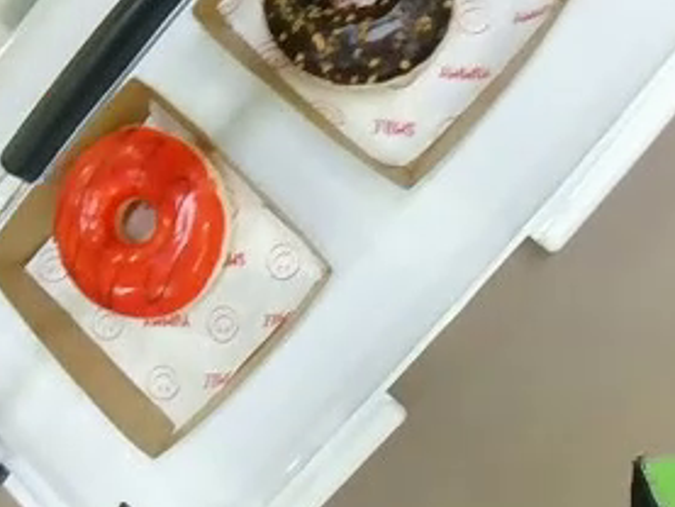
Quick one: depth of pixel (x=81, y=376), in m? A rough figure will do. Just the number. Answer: 0.43
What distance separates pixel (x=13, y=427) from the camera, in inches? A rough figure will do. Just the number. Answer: 18
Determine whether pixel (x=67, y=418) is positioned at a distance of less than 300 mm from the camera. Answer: Nope.
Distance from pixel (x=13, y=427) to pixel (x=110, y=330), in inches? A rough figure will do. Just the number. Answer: 3
